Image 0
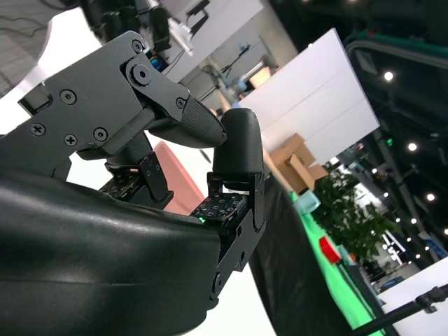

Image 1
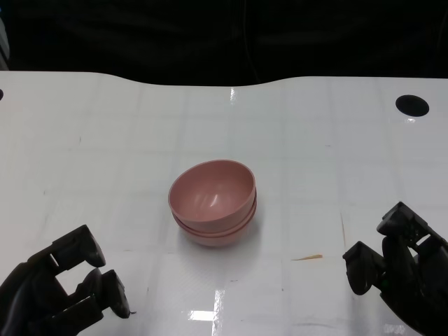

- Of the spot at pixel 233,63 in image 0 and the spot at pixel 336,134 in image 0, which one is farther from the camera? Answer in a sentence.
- Of the pair the spot at pixel 336,134 in image 0 and the spot at pixel 233,63 in image 0, the one farther out is the spot at pixel 233,63 in image 0.
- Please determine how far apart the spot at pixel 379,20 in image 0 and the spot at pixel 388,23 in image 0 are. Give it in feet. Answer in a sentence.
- Taking depth into account, the spot at pixel 379,20 in image 0 and the spot at pixel 388,23 in image 0 are 0.5 ft apart.
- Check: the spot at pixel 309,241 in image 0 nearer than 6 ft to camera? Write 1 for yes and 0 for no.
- 1
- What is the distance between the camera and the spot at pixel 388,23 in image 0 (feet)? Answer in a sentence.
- The spot at pixel 388,23 in image 0 is at a depth of 11.4 ft.
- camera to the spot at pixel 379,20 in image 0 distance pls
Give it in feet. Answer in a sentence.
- The camera is separated from the spot at pixel 379,20 in image 0 by 11.7 ft.
